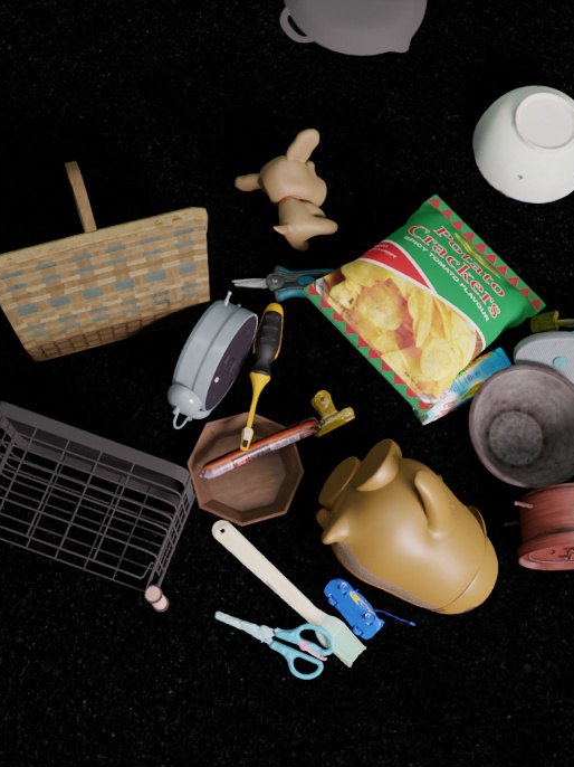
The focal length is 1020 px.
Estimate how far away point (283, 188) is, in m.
1.173
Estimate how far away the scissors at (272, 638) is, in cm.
112.2
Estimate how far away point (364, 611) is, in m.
1.123
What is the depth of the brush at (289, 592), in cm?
113.9
